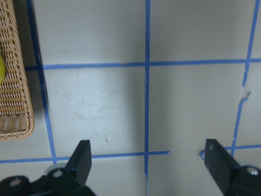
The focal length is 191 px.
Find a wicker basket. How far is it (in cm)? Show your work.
Pixel: (15, 81)
Edges: (17, 26), (17, 138)
Size in pixels = 138 - 26 = 112 px
Actual size ≈ 22.1 cm
Distance = focal length × actual size / size in pixels = 191 × 22.1 / 112 = 37.7 cm
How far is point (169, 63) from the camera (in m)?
0.437
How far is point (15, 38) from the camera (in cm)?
35.2
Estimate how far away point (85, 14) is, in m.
0.393
